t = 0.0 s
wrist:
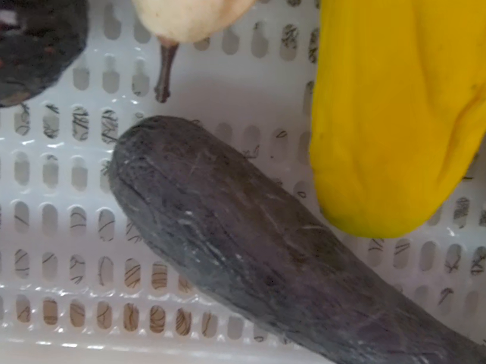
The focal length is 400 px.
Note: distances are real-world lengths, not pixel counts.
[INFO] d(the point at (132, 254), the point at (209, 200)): 52 mm
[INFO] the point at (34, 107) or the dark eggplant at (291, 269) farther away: the point at (34, 107)
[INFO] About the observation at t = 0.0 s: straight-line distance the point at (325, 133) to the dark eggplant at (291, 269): 37 mm
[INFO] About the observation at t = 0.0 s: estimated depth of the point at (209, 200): 114 mm
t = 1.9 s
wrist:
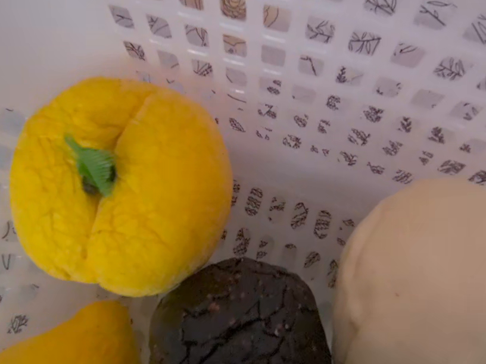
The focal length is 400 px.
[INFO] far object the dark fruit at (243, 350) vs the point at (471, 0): the dark fruit at (243, 350)
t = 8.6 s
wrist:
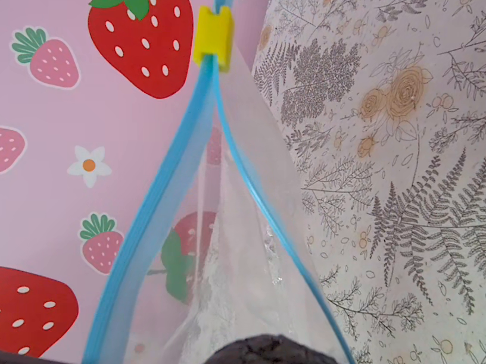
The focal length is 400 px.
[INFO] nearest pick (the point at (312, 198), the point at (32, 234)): the point at (312, 198)
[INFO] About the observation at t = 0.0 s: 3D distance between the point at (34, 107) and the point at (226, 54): 68 mm
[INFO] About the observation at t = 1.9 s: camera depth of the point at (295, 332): 109 mm
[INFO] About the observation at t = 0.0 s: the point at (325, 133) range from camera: 103 mm
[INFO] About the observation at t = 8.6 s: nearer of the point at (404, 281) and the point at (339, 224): the point at (404, 281)
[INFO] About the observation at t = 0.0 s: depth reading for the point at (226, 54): 135 mm
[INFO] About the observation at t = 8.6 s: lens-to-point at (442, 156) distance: 283 mm
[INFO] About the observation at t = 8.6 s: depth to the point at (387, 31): 372 mm
